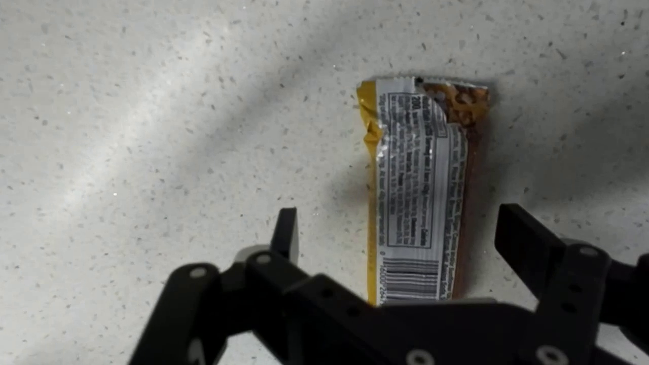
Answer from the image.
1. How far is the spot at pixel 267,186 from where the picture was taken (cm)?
The z-distance from the camera to the spot at pixel 267,186 is 19.0 centimeters.
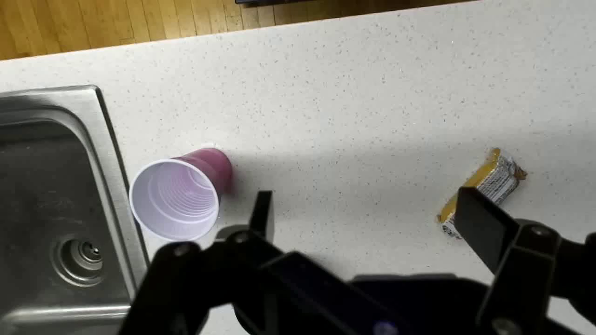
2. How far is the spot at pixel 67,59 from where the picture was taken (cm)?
The z-distance from the camera to the spot at pixel 67,59 is 43.2 centimeters.
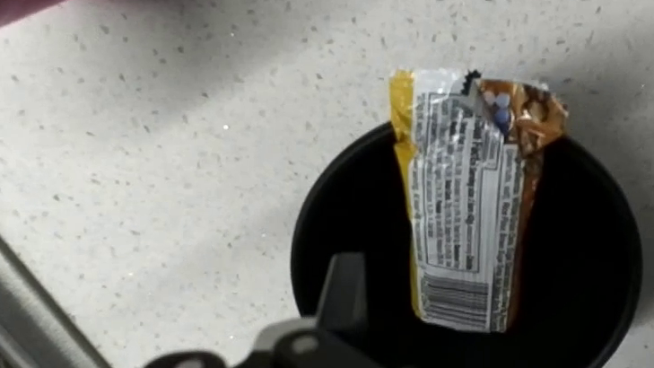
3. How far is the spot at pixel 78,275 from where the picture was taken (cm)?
The z-distance from the camera to the spot at pixel 78,275 is 33.1 centimeters.
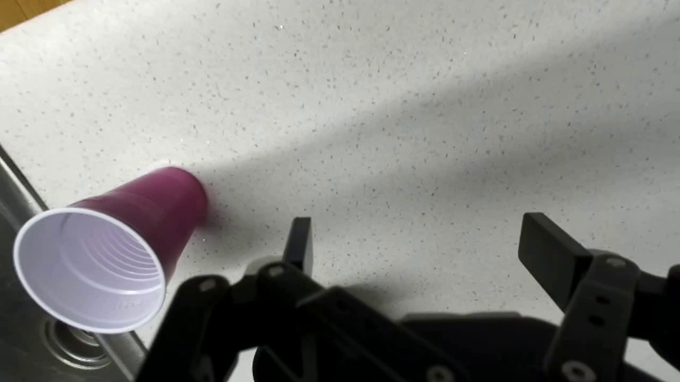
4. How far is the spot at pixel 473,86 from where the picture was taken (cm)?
The z-distance from the camera to the spot at pixel 473,86 is 30.2 centimeters.
